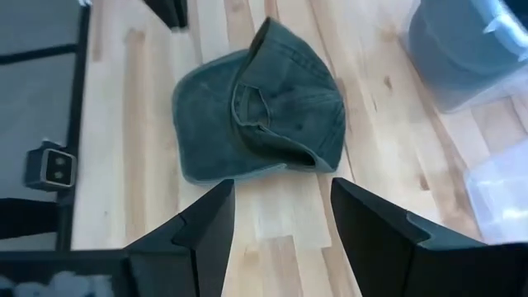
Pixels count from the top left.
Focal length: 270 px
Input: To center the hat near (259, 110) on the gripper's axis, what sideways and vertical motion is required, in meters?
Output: Left: 0.016 m, down: 0.024 m.
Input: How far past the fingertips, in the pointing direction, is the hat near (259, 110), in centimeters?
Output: 26.1 cm.
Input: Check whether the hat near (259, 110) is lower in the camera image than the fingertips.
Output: No.
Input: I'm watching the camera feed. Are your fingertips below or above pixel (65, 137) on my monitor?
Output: Below.
